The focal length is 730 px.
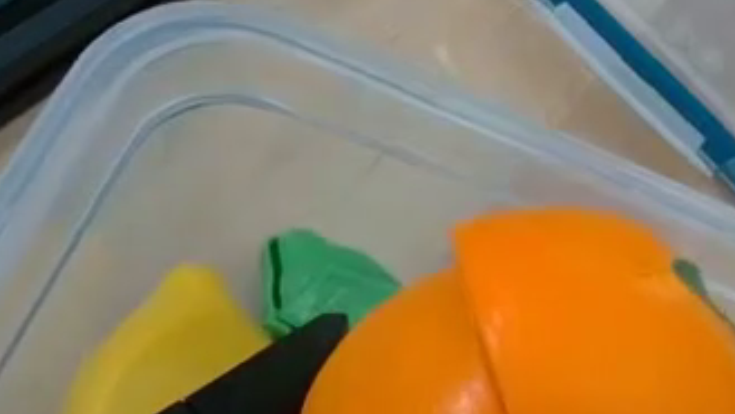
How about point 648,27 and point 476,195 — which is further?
point 648,27

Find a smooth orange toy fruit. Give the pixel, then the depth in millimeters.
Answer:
[539, 412], 60 millimeters

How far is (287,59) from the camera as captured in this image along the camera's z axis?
13.7 cm

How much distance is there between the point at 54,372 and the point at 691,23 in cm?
21.7

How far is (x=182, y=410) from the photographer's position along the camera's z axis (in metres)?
0.07

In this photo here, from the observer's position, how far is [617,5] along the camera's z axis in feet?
0.77

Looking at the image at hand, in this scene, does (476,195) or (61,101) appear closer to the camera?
(61,101)

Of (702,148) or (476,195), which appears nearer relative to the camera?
(476,195)

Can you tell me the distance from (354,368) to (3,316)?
0.199ft

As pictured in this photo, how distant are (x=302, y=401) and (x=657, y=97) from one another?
0.18 m

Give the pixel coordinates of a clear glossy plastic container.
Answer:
[128,124]

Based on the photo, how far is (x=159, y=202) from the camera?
0.593 feet

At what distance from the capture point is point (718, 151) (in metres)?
0.22

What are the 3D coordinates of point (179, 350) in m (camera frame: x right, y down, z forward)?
(-0.033, 0.026, 0.133)

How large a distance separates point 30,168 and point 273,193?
83 millimetres

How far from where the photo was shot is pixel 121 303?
17.1 cm

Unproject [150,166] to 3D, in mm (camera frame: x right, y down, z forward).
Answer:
(-52, -10, 184)

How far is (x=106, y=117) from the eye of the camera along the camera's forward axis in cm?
12.1

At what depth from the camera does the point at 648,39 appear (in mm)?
231
